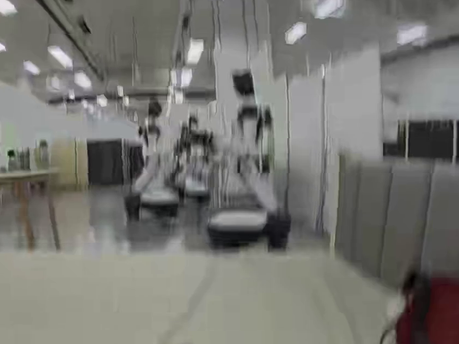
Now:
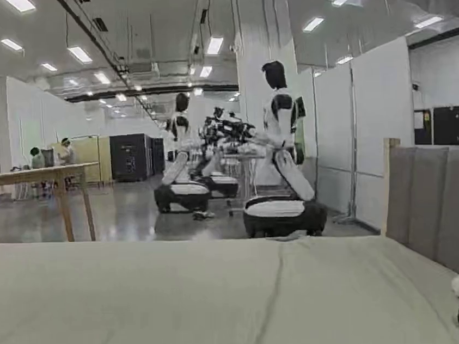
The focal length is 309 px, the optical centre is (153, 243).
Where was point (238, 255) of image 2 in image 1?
[172, 270]
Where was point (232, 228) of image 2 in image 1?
[200, 237]
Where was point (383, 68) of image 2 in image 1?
[353, 79]
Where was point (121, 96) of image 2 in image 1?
[102, 99]
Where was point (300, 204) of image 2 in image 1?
[263, 215]
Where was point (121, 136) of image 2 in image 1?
[98, 141]
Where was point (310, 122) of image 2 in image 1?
[282, 132]
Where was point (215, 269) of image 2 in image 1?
[142, 284]
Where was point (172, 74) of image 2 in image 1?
[154, 79]
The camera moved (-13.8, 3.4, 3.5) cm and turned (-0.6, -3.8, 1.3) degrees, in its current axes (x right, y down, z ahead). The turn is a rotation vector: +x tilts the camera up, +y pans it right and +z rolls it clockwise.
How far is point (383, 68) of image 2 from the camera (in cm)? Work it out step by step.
Same point in image 1: (353, 79)
Lens distortion: too large to triangulate
Depth: about 196.5 cm
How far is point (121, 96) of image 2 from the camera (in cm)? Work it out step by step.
Same point in image 1: (102, 99)
Lens distortion: too large to triangulate
Depth: about 756.7 cm
